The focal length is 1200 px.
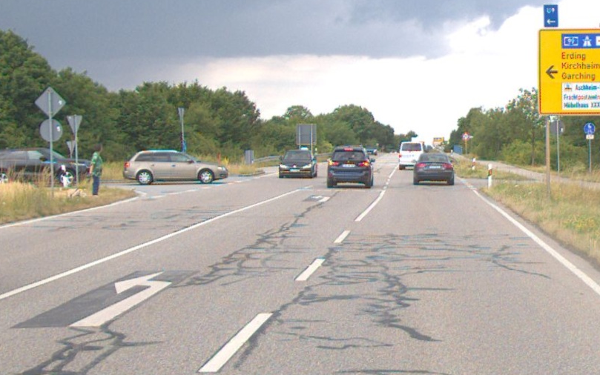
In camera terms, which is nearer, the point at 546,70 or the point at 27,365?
the point at 27,365

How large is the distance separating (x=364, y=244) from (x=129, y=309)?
27.4 feet

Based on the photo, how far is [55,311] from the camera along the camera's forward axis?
38.0ft

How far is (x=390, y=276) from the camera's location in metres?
14.7

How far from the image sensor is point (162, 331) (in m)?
10.2

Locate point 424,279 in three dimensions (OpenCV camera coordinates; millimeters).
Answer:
(1471, 1045, 14113)

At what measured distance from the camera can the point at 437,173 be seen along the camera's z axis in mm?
52116

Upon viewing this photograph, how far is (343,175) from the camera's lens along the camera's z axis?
4837cm

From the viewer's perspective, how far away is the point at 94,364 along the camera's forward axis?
872 centimetres

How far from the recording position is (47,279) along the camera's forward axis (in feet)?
47.8

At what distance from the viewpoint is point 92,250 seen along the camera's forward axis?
61.0 feet

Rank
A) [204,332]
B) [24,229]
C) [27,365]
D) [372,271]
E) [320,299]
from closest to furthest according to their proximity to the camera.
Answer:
1. [27,365]
2. [204,332]
3. [320,299]
4. [372,271]
5. [24,229]

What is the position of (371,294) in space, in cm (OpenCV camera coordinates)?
(76, 108, 1275)

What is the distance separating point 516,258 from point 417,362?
27.7ft

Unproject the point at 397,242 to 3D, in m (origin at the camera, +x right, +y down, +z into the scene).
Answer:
(1.59, 0.87, 19.70)

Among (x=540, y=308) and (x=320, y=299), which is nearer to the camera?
(x=540, y=308)

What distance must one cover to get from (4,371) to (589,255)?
10624mm

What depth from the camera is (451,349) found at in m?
9.16

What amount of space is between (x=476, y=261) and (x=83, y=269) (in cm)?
521

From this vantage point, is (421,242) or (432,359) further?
(421,242)

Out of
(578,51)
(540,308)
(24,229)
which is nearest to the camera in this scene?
(540,308)

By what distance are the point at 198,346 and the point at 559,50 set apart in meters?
26.0

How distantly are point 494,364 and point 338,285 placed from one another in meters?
5.19
